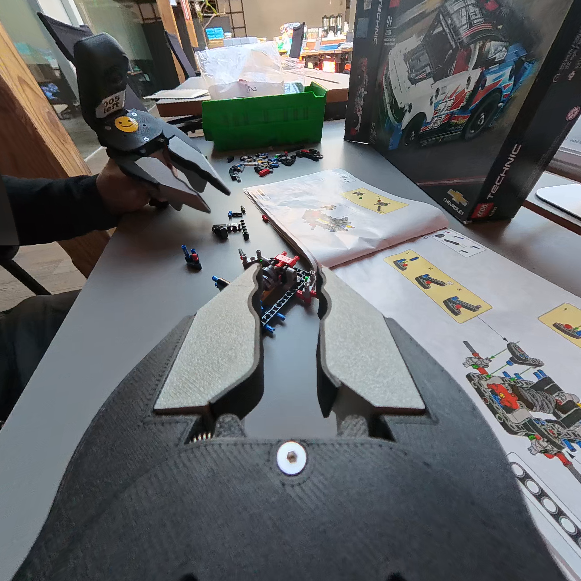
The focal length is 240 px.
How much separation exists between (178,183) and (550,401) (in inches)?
15.75

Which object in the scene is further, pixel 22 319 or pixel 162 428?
pixel 22 319

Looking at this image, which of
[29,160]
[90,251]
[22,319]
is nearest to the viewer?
[22,319]

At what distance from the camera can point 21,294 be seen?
4.394 ft

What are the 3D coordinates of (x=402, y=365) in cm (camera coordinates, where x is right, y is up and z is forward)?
(3.4, -2.3, 7.5)

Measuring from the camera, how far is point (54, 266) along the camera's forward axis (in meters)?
1.510

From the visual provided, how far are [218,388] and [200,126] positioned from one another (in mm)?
901

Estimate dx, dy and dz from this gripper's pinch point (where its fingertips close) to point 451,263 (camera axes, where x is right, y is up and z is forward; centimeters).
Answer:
(17.2, 1.5, 10.7)

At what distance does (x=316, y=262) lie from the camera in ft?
0.849

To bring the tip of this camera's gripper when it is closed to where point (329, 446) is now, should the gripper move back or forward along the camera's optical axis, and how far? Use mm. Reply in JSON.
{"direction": "back", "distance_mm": 101}

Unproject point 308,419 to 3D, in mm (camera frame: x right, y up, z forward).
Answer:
(12, -88, 165)

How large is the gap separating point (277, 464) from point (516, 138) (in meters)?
0.362

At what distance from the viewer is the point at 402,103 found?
0.428m

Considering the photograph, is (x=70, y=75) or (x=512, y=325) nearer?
(x=512, y=325)

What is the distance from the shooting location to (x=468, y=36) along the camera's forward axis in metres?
0.285

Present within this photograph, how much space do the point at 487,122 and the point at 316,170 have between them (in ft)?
0.904

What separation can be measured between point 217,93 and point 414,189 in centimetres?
52.8

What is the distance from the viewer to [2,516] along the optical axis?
0.138 m

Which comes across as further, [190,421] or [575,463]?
[575,463]

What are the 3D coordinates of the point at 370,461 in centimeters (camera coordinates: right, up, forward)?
(1.6, -3.5, 4.9)

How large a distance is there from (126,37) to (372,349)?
683.7 centimetres

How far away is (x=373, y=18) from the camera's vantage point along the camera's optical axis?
45.4 centimetres

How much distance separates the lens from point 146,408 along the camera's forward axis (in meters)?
0.062

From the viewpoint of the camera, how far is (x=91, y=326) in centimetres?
23.5

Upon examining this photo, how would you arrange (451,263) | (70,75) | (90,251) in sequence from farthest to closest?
(70,75) → (90,251) → (451,263)

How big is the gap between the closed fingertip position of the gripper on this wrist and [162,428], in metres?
0.110

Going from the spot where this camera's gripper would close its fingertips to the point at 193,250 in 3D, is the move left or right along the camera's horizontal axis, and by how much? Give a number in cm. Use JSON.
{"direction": "left", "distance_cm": 11.4}
